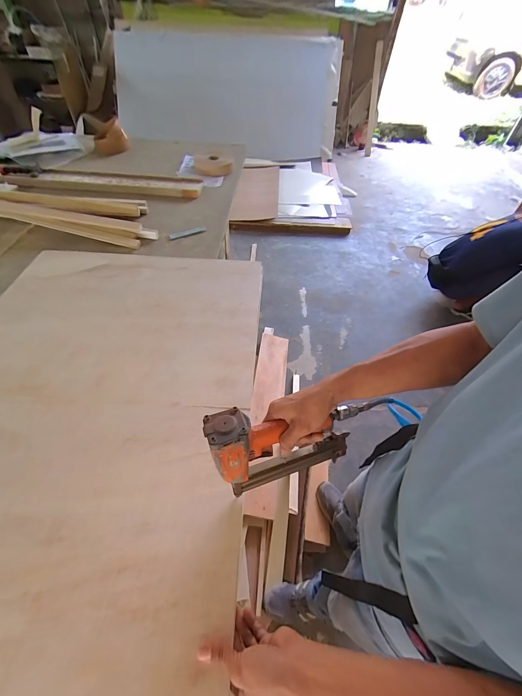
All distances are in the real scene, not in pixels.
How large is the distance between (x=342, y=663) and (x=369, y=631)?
0.542 ft

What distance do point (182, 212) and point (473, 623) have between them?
122.6 centimetres

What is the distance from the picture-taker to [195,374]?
0.650 meters

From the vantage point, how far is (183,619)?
0.405 m

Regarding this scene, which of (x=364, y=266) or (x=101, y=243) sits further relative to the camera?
(x=364, y=266)

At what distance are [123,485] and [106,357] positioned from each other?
11.80 inches

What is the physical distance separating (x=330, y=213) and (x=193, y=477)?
2.383m

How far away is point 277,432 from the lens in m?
0.436

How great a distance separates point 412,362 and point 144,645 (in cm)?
52.5

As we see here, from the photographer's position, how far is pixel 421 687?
0.277m

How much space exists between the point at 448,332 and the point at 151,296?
0.690 m

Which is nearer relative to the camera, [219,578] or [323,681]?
[323,681]

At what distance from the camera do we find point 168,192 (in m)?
1.206

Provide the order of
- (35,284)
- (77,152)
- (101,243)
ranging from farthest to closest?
(77,152), (101,243), (35,284)

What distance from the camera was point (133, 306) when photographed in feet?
2.586

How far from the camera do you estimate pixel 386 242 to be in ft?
7.442

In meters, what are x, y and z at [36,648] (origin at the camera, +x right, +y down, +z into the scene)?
(-0.286, 0.383, 0.372)

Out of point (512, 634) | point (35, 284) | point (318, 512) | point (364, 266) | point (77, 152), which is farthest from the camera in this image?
point (364, 266)

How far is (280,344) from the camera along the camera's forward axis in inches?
64.13

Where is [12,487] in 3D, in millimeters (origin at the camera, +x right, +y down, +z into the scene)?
(-425, 238, 500)

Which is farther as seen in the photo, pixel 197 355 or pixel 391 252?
pixel 391 252

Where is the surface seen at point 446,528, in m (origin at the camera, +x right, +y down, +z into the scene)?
(0.194, 0.188, 0.306)

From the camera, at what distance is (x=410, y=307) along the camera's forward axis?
6.202 ft
